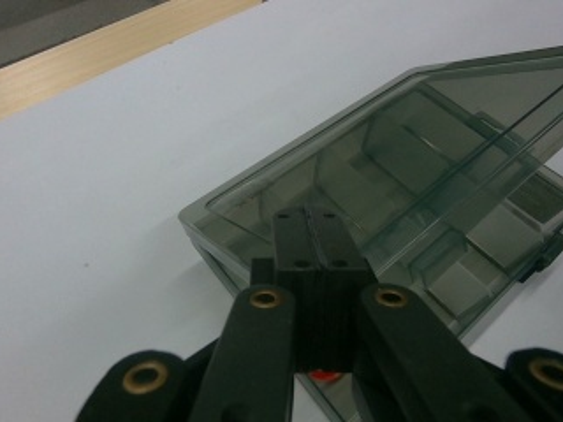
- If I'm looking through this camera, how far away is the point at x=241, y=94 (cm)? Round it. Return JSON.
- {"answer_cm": 32}
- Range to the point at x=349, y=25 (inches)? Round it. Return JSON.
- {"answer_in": 15}
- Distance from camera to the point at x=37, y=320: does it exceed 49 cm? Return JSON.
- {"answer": false}
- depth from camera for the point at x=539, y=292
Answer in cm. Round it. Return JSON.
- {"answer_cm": 24}
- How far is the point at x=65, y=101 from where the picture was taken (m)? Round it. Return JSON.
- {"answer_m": 0.32}
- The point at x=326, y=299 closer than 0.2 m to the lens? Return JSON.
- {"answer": true}
